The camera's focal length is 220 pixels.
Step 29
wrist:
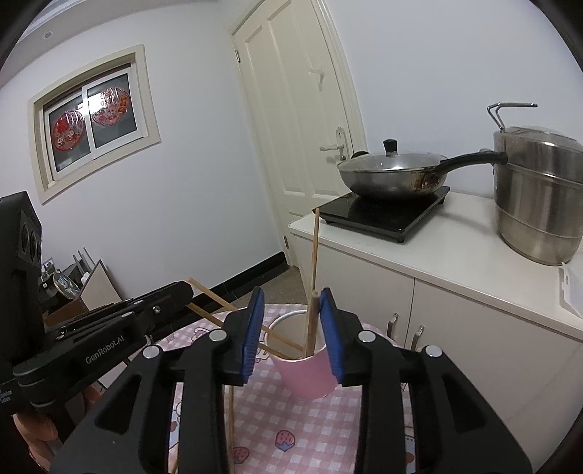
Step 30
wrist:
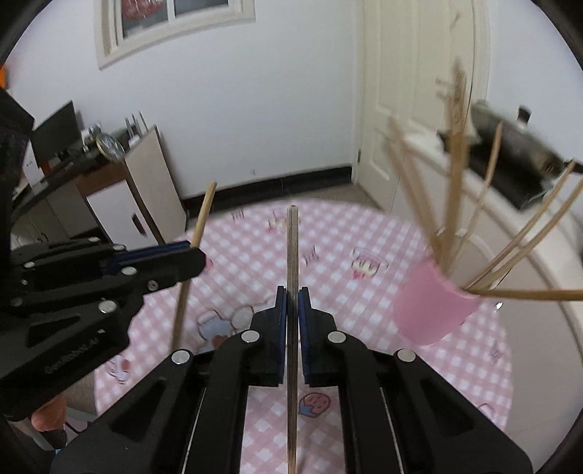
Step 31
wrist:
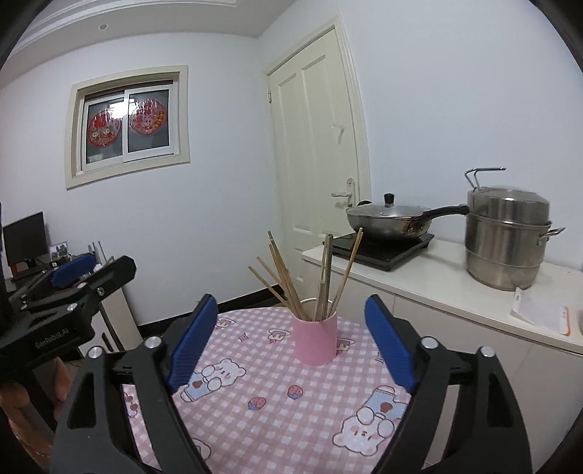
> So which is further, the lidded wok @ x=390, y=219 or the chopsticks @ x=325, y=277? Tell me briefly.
the lidded wok
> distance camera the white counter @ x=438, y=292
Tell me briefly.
42.8 centimetres.
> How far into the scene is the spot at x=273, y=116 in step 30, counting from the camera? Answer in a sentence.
It's 132.6 centimetres away.
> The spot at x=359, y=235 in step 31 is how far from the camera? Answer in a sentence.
That's 33.2 centimetres.
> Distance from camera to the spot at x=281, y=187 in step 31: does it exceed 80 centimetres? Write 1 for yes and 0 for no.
1
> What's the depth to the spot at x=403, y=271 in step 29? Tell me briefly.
Roughly 36.9 centimetres from the viewpoint.
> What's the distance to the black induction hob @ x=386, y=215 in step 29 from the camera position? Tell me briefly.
Estimated at 48.3 centimetres.
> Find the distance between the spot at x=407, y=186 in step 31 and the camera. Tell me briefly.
88.0 centimetres or so.
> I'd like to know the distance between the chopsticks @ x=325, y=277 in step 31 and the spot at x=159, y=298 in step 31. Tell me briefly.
roughly 164.0 centimetres
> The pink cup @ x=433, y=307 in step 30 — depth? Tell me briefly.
16.0 centimetres.
